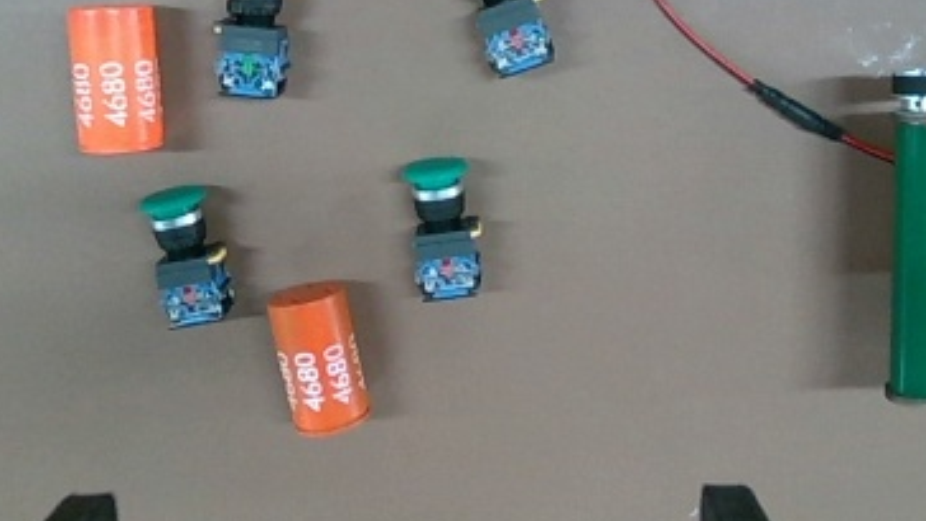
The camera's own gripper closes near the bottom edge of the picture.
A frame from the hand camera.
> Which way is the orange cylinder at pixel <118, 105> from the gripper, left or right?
left
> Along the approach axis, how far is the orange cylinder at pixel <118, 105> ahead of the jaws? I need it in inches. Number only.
15.0
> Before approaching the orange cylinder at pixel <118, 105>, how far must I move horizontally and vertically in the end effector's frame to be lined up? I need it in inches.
left: 7.4; up: 1.9
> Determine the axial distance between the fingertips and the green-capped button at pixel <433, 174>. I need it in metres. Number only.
0.390
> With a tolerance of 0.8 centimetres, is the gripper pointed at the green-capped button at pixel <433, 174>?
no
